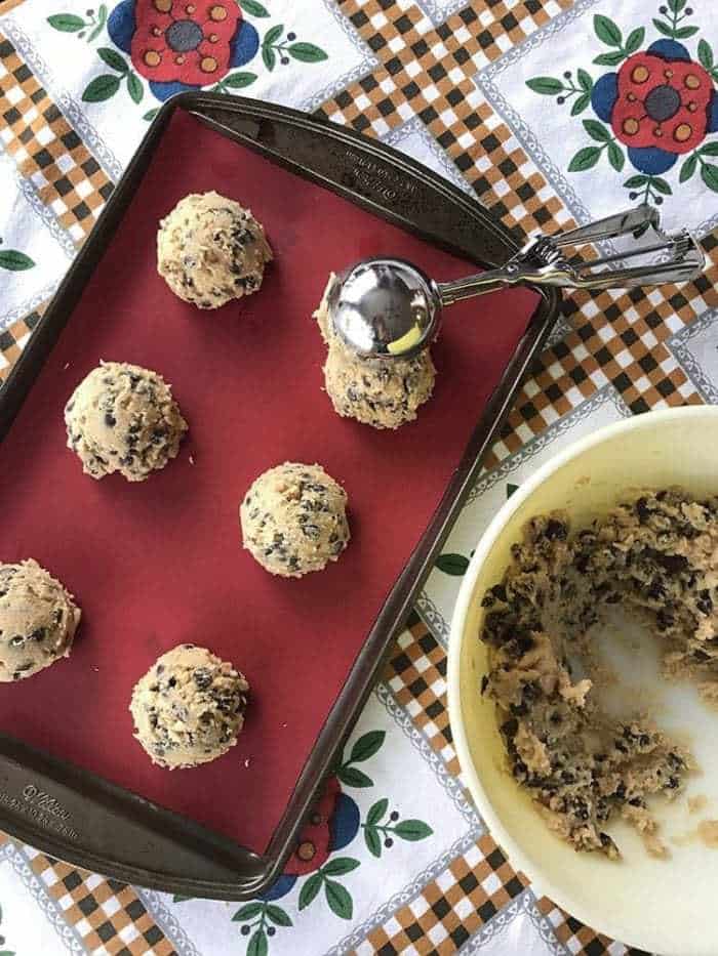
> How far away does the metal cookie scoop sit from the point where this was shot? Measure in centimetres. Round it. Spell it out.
seventy-nine centimetres
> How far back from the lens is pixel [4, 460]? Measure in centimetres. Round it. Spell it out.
eighty-five centimetres
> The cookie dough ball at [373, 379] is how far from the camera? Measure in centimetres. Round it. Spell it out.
eighty-one centimetres
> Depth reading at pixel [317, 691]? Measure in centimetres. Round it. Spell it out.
eighty-three centimetres
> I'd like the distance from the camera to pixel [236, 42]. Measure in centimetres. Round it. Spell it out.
eighty-seven centimetres
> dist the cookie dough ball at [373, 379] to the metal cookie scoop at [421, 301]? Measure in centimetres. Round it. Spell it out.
five centimetres
